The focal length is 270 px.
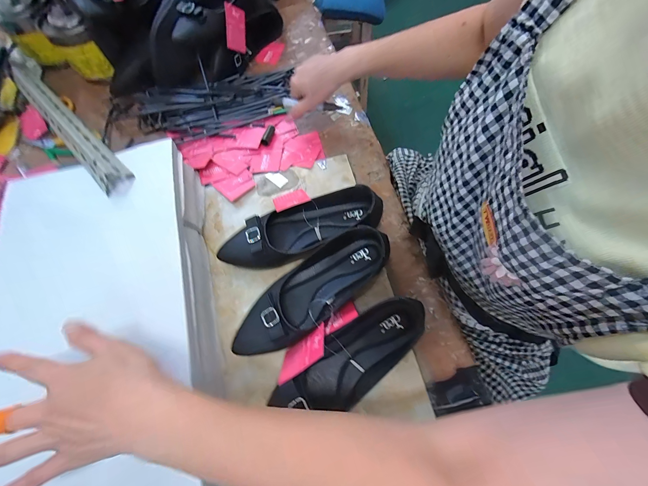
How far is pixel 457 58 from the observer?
0.378 meters

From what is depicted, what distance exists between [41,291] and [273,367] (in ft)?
1.116

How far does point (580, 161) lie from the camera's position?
0.181 meters

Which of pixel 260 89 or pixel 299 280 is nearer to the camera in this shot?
pixel 299 280

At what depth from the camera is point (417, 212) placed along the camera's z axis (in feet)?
1.494

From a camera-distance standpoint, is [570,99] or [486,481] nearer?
[486,481]

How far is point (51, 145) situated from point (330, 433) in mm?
774

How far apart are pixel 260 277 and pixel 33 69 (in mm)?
767

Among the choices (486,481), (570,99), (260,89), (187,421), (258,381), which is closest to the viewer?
(486,481)

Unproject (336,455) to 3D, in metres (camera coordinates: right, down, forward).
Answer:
(0.009, 0.145, 0.185)

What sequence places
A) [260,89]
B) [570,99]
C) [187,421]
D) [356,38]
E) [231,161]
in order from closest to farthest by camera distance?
[570,99] → [187,421] → [231,161] → [260,89] → [356,38]

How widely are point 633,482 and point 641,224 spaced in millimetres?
129

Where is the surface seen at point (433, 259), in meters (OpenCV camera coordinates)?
(0.157, 0.024, 0.389)

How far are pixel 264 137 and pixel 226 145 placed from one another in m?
0.077

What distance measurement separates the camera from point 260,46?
2.183ft

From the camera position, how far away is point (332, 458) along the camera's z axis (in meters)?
0.185

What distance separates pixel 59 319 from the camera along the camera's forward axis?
0.380 metres

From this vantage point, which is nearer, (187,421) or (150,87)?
(187,421)

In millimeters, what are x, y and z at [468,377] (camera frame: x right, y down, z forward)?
(188, 175, 354)

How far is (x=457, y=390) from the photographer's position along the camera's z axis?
1.177 ft

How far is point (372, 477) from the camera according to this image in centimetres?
17.2

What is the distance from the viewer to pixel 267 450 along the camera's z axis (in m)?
0.191

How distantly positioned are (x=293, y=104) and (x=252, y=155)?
0.119 meters
